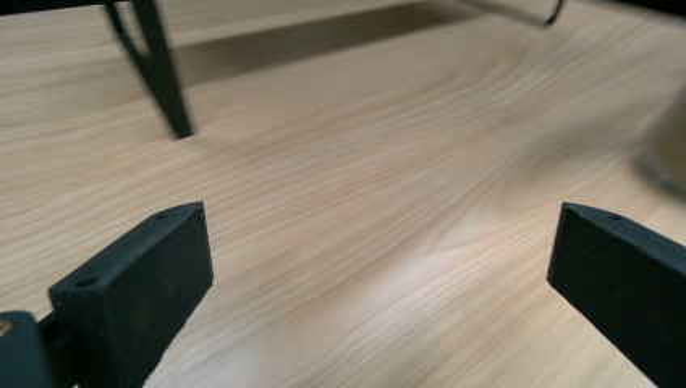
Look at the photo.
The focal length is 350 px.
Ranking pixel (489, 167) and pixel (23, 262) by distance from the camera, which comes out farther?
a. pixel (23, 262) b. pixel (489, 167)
b

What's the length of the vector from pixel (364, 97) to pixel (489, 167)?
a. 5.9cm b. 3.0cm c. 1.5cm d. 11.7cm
d

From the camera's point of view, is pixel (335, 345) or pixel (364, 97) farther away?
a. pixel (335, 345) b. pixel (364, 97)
b

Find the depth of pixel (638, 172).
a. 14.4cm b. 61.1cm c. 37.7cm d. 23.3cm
d

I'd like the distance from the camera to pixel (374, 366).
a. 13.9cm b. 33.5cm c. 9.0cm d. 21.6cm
a

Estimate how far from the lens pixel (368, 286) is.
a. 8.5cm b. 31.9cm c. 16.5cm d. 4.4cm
c

